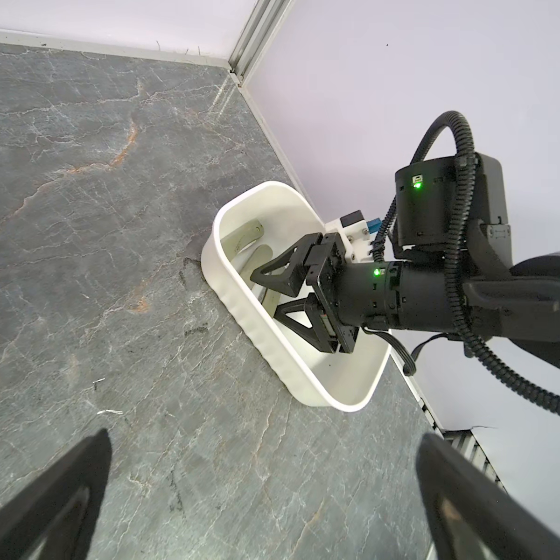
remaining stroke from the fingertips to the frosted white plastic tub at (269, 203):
32.9cm.
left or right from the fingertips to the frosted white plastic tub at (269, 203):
Right.
